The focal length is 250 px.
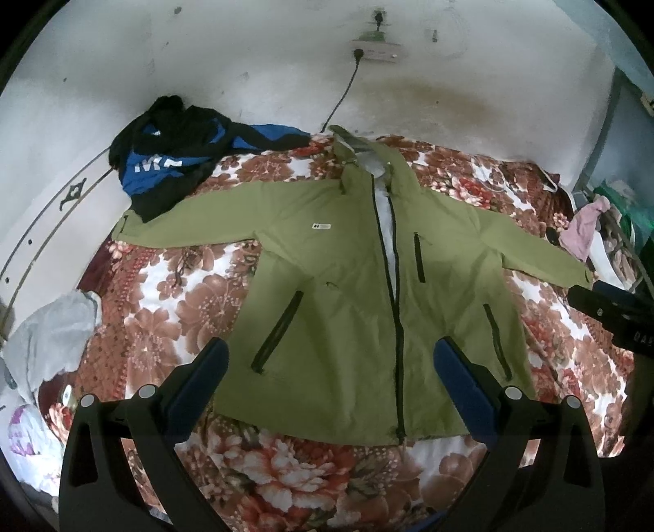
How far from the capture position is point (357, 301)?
51.5 centimetres

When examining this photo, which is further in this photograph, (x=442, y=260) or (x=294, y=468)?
(x=442, y=260)

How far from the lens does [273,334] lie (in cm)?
45.6

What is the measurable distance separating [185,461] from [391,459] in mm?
344

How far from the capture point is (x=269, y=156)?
2.827 ft

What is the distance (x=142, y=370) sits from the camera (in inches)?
14.75

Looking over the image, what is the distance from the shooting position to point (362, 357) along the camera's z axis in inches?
17.05

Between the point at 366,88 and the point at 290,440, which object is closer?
the point at 290,440

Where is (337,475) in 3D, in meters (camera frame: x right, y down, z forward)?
(0.012, 0.323, 0.296)

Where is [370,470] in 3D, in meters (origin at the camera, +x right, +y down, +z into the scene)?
(0.063, 0.318, 0.300)

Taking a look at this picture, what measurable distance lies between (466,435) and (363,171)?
0.77 m

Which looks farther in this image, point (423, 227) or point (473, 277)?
point (423, 227)

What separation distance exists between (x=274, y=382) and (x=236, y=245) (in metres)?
0.37

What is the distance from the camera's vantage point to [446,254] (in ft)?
2.00

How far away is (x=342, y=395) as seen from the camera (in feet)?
1.26

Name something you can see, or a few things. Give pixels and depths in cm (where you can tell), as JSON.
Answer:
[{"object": "wall socket", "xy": [374, 46]}, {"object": "green jacket", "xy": [360, 295], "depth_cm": 52.8}]

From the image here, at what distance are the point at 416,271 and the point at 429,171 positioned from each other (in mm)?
490

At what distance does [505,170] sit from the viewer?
839mm
